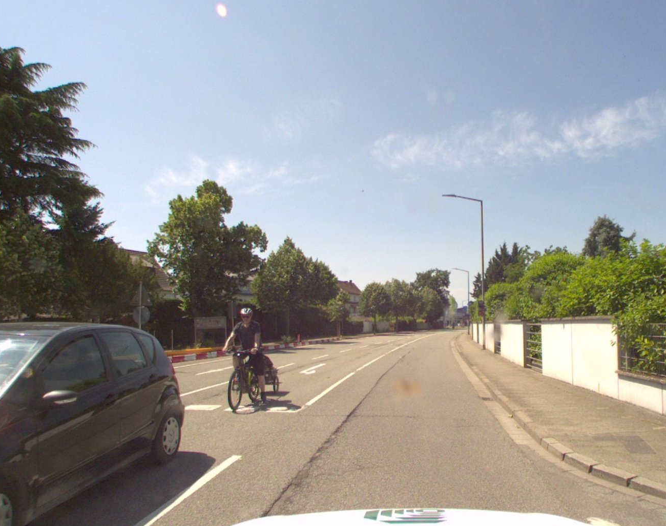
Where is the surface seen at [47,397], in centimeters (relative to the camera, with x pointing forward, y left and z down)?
(385, 206, 99)

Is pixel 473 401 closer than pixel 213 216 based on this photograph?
Yes

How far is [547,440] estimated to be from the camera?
601cm

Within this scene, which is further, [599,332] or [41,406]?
[599,332]

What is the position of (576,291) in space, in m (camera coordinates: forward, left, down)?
(10.47, -5.42, 0.61)

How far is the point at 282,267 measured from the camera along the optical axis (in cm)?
4463

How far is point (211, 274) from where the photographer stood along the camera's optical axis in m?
34.2

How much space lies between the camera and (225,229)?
1447 inches

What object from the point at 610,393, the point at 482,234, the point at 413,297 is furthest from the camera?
the point at 413,297

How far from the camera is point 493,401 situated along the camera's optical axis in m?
9.87

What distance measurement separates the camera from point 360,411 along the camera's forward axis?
8.73 m

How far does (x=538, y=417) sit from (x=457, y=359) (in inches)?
564

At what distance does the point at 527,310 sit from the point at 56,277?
20.4 meters

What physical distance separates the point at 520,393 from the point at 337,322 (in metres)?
55.3

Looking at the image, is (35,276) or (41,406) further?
(35,276)

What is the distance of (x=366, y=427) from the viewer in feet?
23.8

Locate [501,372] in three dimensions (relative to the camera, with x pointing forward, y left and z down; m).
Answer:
(14.25, -5.12, 3.23)

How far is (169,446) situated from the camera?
569 cm

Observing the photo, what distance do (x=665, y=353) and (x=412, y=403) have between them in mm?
4594

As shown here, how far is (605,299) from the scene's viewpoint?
9249 millimetres

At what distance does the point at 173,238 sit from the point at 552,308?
80.7 ft

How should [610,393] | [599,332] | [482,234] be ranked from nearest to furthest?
1. [610,393]
2. [599,332]
3. [482,234]

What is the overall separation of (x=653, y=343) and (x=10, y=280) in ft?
78.4
